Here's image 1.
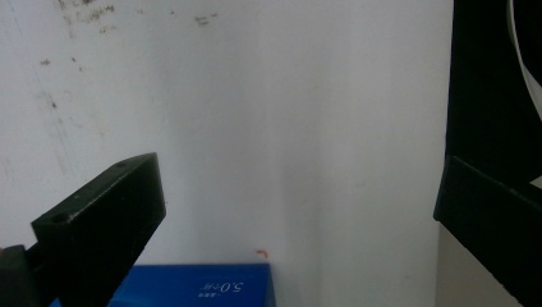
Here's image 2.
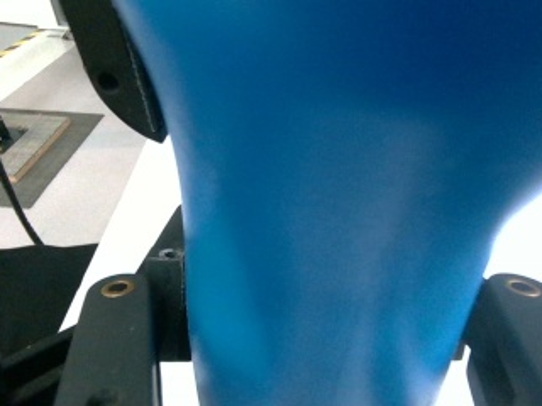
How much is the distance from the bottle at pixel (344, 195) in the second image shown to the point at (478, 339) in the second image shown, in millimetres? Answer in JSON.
{"estimate_mm": 49}
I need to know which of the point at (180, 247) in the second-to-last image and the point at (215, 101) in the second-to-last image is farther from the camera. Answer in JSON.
{"estimate": "point at (180, 247) in the second-to-last image"}
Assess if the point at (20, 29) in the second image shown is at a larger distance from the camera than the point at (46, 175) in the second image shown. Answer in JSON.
{"estimate": true}
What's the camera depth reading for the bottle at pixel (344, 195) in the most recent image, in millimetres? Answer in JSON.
{"estimate_mm": 51}
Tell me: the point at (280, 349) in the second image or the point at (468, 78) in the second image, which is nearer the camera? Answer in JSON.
{"estimate": "point at (468, 78) in the second image"}
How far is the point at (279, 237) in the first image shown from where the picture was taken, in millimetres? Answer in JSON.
{"estimate_mm": 235}
